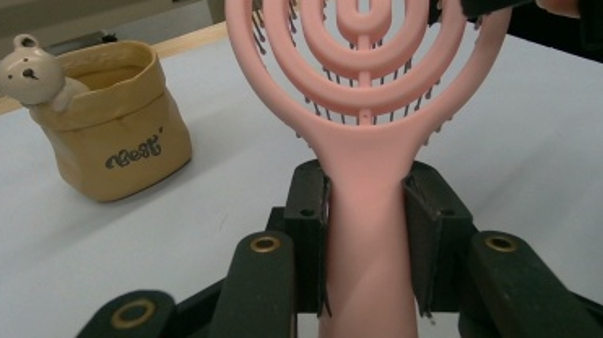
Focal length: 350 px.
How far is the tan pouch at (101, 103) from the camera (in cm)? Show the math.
Physical span ≈ 9.9 cm
Endpoints: (80, 51), (137, 191)
Apparent span = √((137 - 80)² + (191 - 51)²) = 151 px
Distance from the camera = focal length × physical span / apparent span = 350 × 9.9 / 151 = 22.9 cm
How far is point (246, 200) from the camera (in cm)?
23.2
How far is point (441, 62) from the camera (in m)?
0.078
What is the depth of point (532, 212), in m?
0.213
